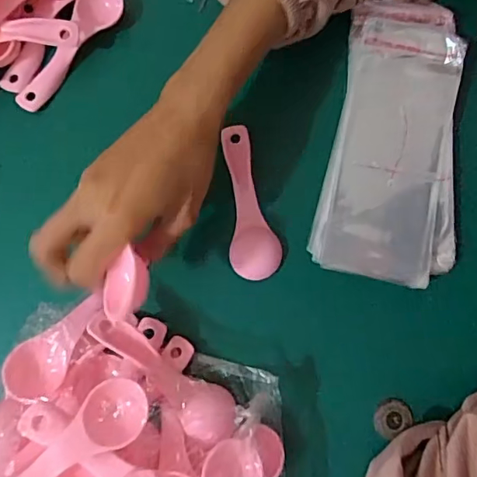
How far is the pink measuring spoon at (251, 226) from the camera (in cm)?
36.1
